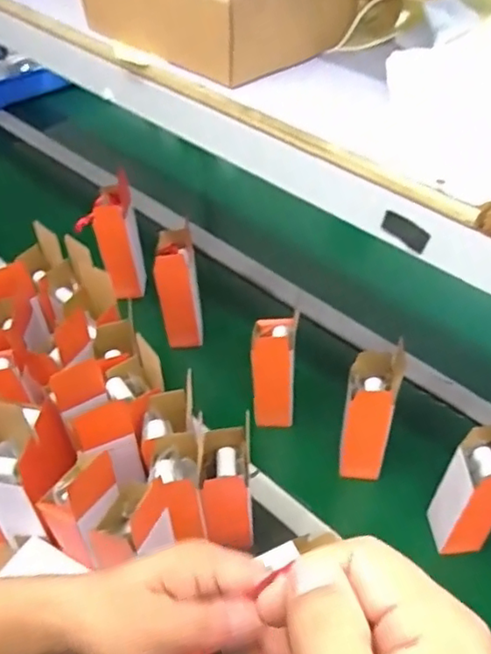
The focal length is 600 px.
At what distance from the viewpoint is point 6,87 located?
1.802 m

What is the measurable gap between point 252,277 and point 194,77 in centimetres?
65.3

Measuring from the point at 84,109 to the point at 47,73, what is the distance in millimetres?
130

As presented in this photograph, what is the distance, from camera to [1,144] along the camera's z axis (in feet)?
5.581

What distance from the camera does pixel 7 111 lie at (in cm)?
178.5

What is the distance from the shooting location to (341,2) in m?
0.553

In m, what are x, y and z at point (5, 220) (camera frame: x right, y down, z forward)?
(-0.661, -0.289, 1.732)

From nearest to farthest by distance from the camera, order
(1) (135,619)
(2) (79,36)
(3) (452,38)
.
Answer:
1. (1) (135,619)
2. (3) (452,38)
3. (2) (79,36)

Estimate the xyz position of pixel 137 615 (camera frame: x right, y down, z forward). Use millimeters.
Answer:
(-58, 156, 316)

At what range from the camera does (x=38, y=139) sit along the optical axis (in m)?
1.721

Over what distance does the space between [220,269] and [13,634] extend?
0.930 metres

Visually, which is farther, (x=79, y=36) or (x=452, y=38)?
(x=79, y=36)

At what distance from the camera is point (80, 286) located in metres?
0.894

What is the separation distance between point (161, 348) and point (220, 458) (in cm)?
49.9

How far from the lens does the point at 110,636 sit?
316 millimetres

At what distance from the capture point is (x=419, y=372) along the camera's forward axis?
979 millimetres

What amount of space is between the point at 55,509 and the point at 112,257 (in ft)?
1.907

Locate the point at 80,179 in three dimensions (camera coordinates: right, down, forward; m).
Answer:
(-0.433, -0.384, 1.655)

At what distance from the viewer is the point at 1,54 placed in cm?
187.5

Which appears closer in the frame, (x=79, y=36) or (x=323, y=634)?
(x=323, y=634)

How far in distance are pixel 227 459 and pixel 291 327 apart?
22.8 cm

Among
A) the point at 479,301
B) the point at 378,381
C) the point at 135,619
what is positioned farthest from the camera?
the point at 479,301

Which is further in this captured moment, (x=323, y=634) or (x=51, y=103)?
(x=51, y=103)
